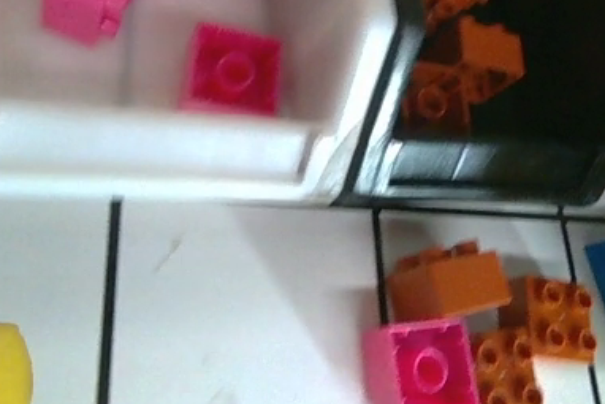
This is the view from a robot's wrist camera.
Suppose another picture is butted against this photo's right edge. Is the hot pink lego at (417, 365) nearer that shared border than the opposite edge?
Yes

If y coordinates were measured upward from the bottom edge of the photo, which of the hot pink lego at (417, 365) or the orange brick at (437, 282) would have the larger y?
The orange brick

